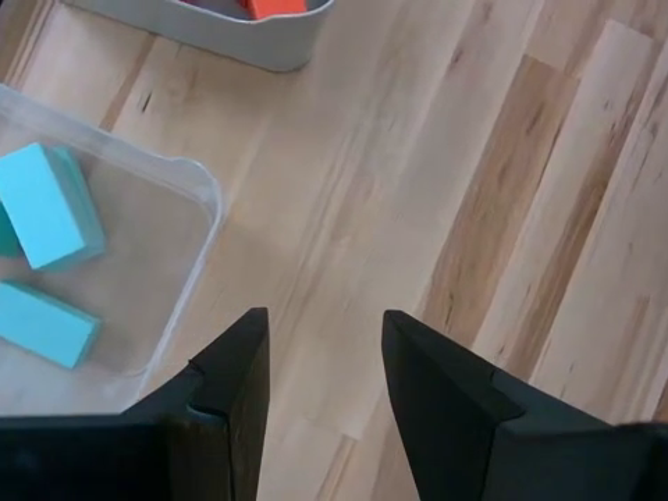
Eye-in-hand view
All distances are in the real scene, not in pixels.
distance from the spot at column 549, row 245 to the spot at column 400, row 304 is roughly 107 mm
In this image, the depth of the spot at column 288, row 80 is roughly 286 mm.
Straight-line distance, the spot at column 336, row 117 to the spot at column 358, row 383: 168 mm.
The range from the camera to the spot at column 615, row 209 is 313 mm.
